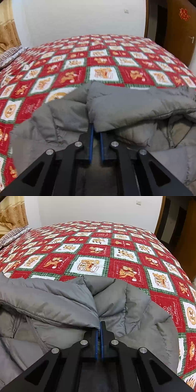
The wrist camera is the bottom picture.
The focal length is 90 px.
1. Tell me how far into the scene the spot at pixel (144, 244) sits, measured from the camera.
352 millimeters
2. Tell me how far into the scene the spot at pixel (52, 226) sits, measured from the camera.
643 millimeters
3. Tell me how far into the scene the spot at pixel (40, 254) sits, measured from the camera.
261 millimeters
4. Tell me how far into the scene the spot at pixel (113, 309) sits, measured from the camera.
125 millimeters
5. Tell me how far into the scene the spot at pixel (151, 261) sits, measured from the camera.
259 millimeters
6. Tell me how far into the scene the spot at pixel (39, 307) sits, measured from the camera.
94 millimeters
